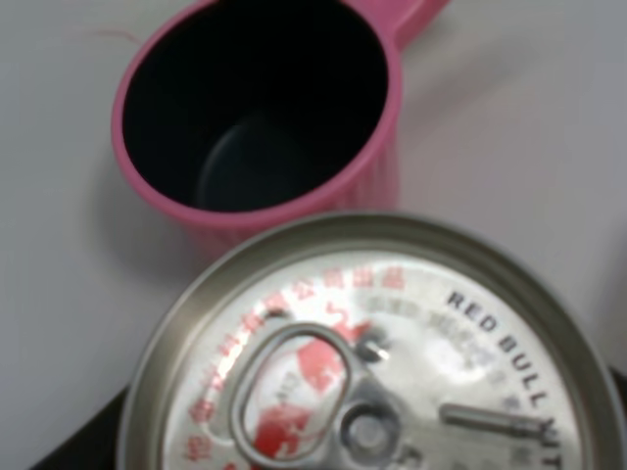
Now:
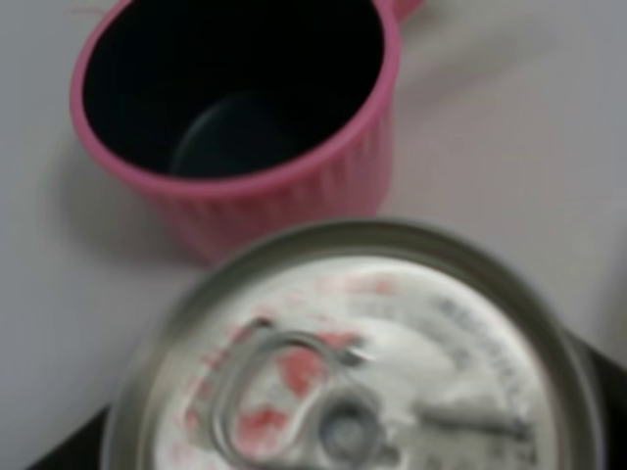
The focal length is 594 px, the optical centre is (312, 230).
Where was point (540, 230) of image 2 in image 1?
[536, 245]
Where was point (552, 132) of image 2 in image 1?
[545, 152]
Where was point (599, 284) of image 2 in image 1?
[590, 294]
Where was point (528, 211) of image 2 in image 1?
[525, 228]
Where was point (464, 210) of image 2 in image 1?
[466, 228]
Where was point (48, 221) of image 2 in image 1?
[87, 248]
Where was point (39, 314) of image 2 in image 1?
[84, 334]
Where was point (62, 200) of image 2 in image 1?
[98, 227]
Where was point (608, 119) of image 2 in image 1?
[598, 139]
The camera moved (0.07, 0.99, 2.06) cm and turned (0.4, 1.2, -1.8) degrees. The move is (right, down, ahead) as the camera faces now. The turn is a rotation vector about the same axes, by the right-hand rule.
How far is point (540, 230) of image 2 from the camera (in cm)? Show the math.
In image 1: (536, 245)
Lens distortion: small
With the camera's turn undone = (536, 245) rotated by (-0.4, -1.2, 1.8) degrees = (521, 256)
Shift in y = 256 − 230 = 26 px
Pixels from centre = 256 − 230 = 26 px
Depth = (focal length × move down − pixels from centre × move ahead) / shift = (594 × 0.99 − 26 × 2.06) / 26 = (588.06 − 53.56) / 26 = 534.5 / 26 = 20.6 cm
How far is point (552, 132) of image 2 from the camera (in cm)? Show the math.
In image 1: (545, 152)
Lens distortion: small
With the camera's turn undone = (545, 152) rotated by (-0.4, -1.2, 1.8) degrees = (533, 164)
Shift in y = 164 − 132 = 32 px
Pixels from centre = 164 − 230 = -66 px
Depth = (focal length × move down − pixels from centre × move ahead) / shift = (594 × 0.99 − (-66) × 2.06) / 32 = (588.06 − (-135.96)) / 32 = 724.02 / 32 = 22.6 cm
